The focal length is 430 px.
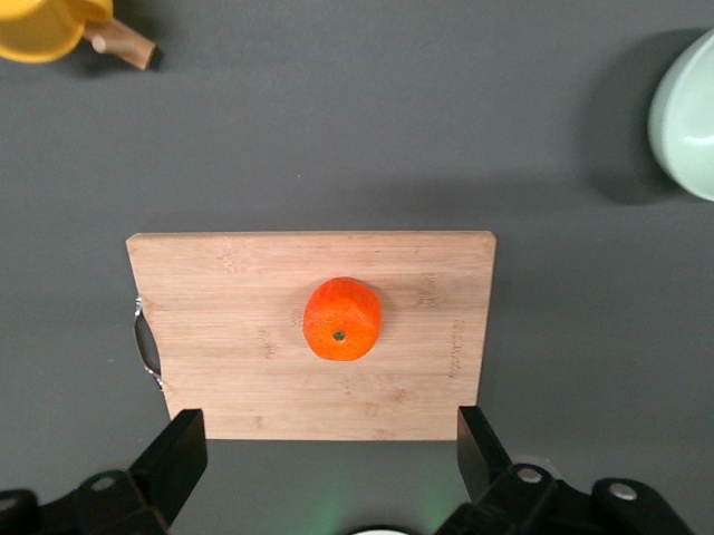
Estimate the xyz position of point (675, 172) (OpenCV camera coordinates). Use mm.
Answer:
(234, -74, 317)

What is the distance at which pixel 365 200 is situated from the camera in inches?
15.09

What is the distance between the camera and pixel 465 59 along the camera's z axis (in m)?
0.336

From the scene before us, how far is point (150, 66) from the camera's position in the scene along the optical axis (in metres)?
0.340

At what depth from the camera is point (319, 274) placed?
0.398m

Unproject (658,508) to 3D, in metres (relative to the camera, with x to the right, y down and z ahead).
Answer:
(0.064, 0.051, 0.092)

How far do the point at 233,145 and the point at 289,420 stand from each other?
0.955 feet

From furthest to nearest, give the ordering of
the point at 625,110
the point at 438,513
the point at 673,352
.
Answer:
the point at 438,513 → the point at 673,352 → the point at 625,110

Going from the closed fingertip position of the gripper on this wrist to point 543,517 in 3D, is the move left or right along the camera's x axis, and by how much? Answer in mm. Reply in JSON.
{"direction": "right", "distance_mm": 50}

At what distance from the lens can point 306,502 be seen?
0.540 m

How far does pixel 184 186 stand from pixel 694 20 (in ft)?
1.395

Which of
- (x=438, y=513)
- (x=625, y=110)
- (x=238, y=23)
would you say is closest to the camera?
(x=238, y=23)

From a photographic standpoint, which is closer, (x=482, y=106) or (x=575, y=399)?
(x=482, y=106)

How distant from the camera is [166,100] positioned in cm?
35.1

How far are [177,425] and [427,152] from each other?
29.8cm

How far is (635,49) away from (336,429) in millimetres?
444

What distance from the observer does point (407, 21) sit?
1.071 ft

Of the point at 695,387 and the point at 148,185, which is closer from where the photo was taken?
the point at 148,185

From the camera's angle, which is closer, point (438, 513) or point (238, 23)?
point (238, 23)

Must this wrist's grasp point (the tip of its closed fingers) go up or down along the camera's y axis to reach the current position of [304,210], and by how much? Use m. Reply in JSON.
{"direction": "up", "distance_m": 0.118}

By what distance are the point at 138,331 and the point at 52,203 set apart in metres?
0.143

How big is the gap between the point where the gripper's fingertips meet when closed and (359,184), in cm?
25.5

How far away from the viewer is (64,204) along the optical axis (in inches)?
15.25

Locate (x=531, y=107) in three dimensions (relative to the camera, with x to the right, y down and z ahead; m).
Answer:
(0.139, -0.134, 0.350)

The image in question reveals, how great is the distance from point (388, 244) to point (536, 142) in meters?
0.151

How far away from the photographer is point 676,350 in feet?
1.452

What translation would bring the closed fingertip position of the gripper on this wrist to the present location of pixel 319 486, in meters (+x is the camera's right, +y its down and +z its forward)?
(-0.040, 0.201, 0.364)
